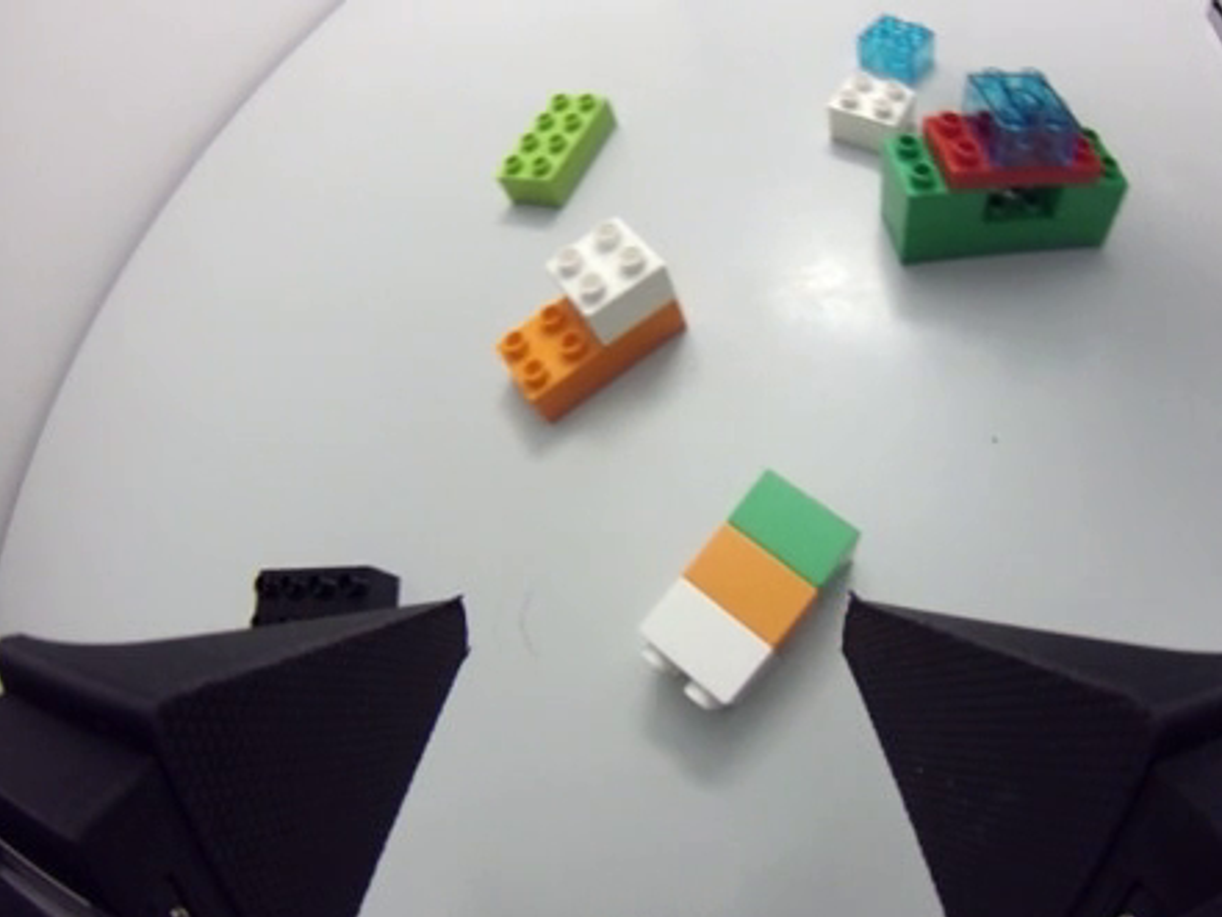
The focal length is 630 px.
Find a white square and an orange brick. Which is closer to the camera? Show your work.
White square: at (613, 278), depth ≈ 20.0 cm
Orange brick: at (738, 572), depth ≈ 16.1 cm
Comparison: 16.1 < 20.0
Closer: orange brick
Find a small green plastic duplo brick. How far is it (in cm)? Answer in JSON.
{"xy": [541, 175], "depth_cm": 26.0}
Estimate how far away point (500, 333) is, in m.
0.25
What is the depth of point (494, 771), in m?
0.19
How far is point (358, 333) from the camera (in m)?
0.28
